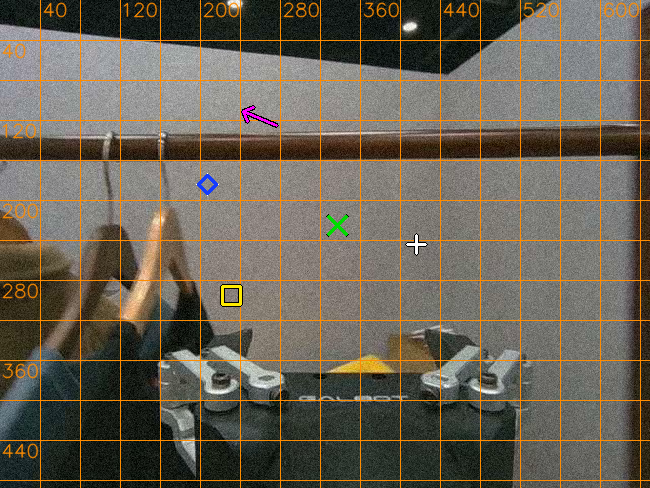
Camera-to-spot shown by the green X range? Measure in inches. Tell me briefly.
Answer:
Estimated at 44.0 inches.
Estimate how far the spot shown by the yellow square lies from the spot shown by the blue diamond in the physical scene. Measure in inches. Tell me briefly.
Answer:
11.8 inches or so.
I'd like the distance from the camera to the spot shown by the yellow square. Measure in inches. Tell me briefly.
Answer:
Around 42.1 inches.
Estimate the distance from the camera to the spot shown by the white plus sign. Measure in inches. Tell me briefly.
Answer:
Roughly 39.9 inches from the viewpoint.
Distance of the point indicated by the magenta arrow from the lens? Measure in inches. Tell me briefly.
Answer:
About 41.3 inches.
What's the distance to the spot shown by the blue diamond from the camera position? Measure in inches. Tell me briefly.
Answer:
Somewhere near 41.0 inches.
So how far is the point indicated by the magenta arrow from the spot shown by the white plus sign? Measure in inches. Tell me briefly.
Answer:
Approximately 22.3 inches.
